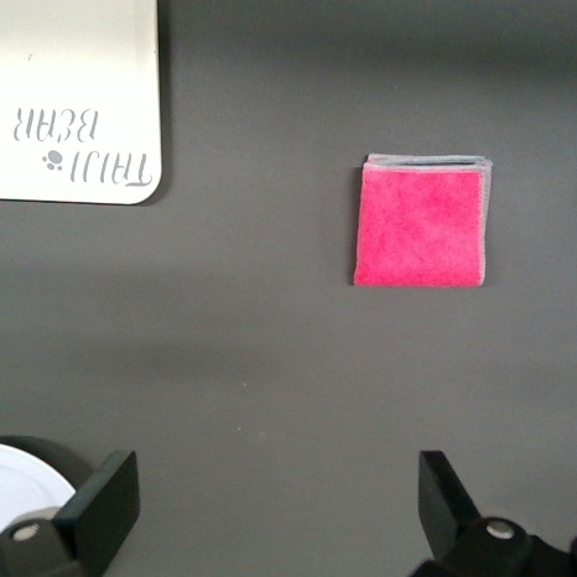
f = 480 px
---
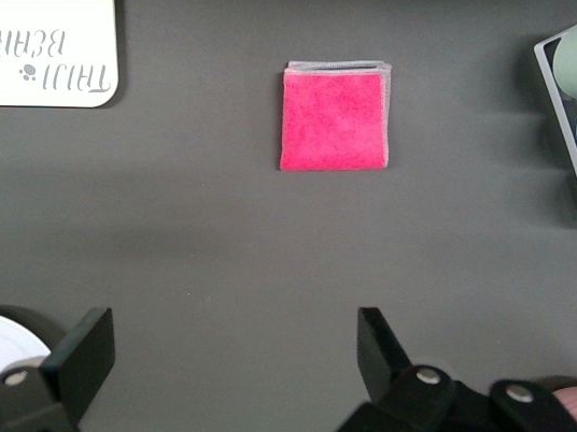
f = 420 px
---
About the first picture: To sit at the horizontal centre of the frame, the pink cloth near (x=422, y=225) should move left.
